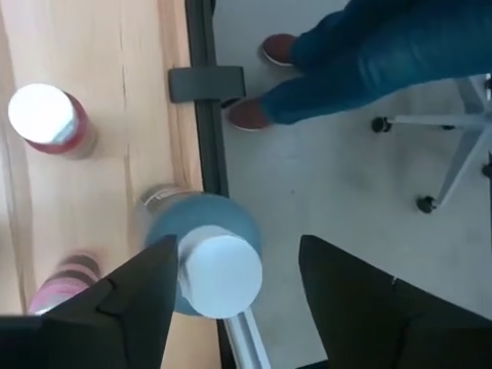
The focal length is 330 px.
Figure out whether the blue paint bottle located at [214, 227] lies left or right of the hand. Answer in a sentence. Relative to the end effector, the blue paint bottle located at [214, 227] falls on the left.
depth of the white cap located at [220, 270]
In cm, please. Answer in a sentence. In this image, the depth of the white cap located at [220, 270] is roughly 10.5 cm.
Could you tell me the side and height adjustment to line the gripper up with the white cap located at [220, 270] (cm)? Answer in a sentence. Lining up the fingers on the white cap located at [220, 270] means moving them 0.8 cm to the left and 0.5 cm down.
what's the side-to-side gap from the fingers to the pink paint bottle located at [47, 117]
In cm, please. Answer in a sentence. To be in line with the pink paint bottle located at [47, 117], the fingertips should slide 8.6 cm to the left.
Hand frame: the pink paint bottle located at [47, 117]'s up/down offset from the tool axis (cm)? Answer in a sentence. The tool-frame vertical offset from the gripper line to the pink paint bottle located at [47, 117] comes out to 3.4 cm up.
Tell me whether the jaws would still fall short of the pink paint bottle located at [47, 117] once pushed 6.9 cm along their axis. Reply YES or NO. NO
